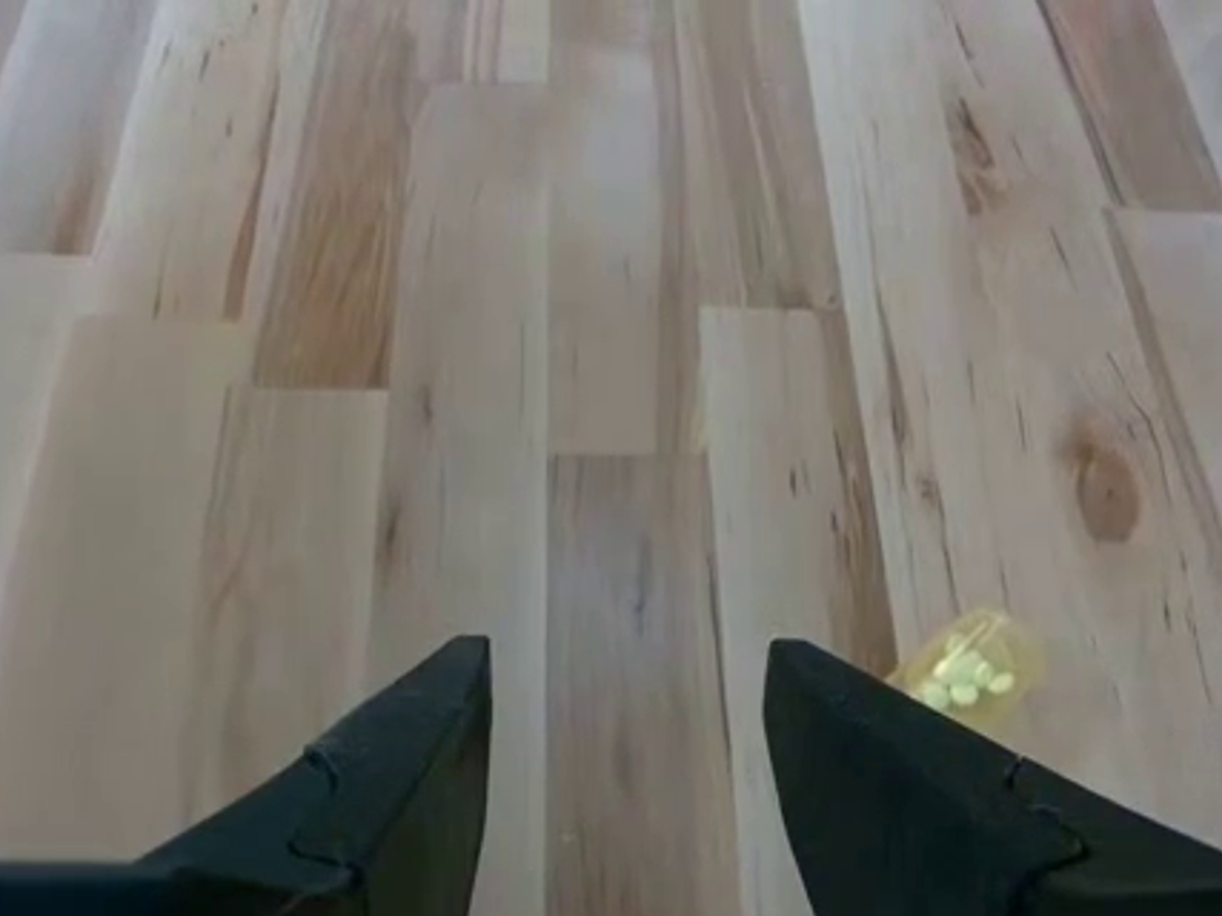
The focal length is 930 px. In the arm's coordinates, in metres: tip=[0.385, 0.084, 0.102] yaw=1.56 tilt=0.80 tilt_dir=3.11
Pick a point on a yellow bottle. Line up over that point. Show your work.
Yellow bottle: at (963, 665)
Spot straight below the gripper: (597, 822)
Offset right in the picture ≈ 0.091 m
Offset up in the picture ≈ 0.037 m
Picture right, in the arm's axes = (cos(yaw), sin(yaw)) = (cos(1.56), sin(1.56)) = (0.011, 1.000)
Picture up, in the arm's axes = (-sin(yaw), cos(yaw)) = (-1.000, 0.011)
Move = offset right × picture right + offset up × picture up = 0.091 × (0.011, 1.000) + 0.037 × (-1.000, 0.011) = (-0.036, 0.091) m
Target = tip + move = (0.385, 0.084) + (-0.036, 0.091) = (0.349, 0.175) m
Distance to move = √((-0.036)² + 0.091²) = 0.098 m
Lined up before the move (within 0.02 m)? 0.098 ≥ 0.02, so no
